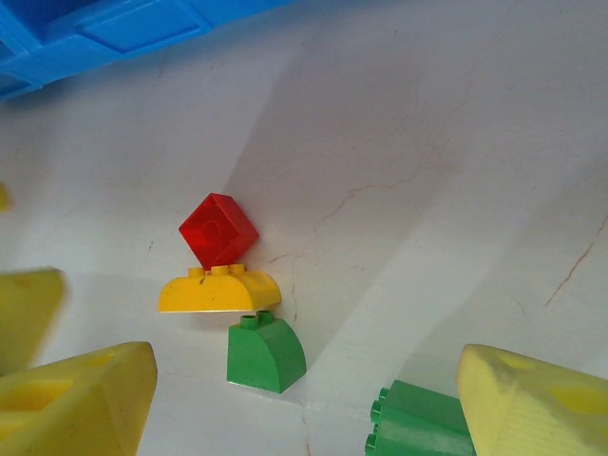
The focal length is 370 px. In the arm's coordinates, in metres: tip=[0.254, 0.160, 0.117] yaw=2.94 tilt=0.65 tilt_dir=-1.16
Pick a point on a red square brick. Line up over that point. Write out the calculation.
Red square brick: at (219, 231)
Going straight down, the gripper lands at: (388, 304)
Gap right in the image ≈ -0.087 m
Gap up in the image ≈ 0.037 m
Image right, in the arm's axes = (cos(yaw), sin(yaw)) = (cos(2.94), sin(2.94)) = (-0.980, 0.200)
Image up, in the arm's axes = (-sin(yaw), cos(yaw)) = (-0.200, -0.980)
Move = gap right * image right + gap up * image up = -0.087 * (-0.980, 0.200) + 0.037 * (-0.200, -0.980) = (0.078, -0.054) m
Goal = tip + move = (0.254, 0.160) + (0.078, -0.054) = (0.332, 0.106) m
Distance to move = sqrt(0.078^2 + (-0.054)^2) = 0.095 m
Lined up before the move (within 0.02 m)? 0.095 >= 0.02, so no
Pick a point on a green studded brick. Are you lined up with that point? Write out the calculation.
Green studded brick: at (418, 422)
Going straight down, the gripper lands at: (388, 304)
Gap right in the image ≈ 0.018 m
Gap up in the image ≈ -0.043 m
Image right, in the arm's axes = (cos(yaw), sin(yaw)) = (cos(2.94), sin(2.94)) = (-0.980, 0.200)
Image up, in the arm's axes = (-sin(yaw), cos(yaw)) = (-0.200, -0.980)
Move = gap right * image right + gap up * image up = 0.018 * (-0.980, 0.200) + (-0.043) * (-0.200, -0.980) = (-0.009, 0.046) m
Goal = tip + move = (0.254, 0.160) + (-0.009, 0.046) = (0.245, 0.206) m
Distance to move = sqrt((-0.009)^2 + 0.046^2) = 0.047 m
Lined up (within 0.02 m)? 0.047 >= 0.02, so no
